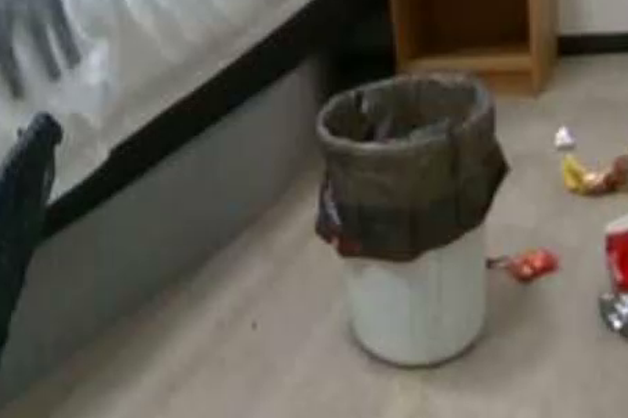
Find the true width of the trash can. Give it in inches. Roughly is fine. Number only.

9

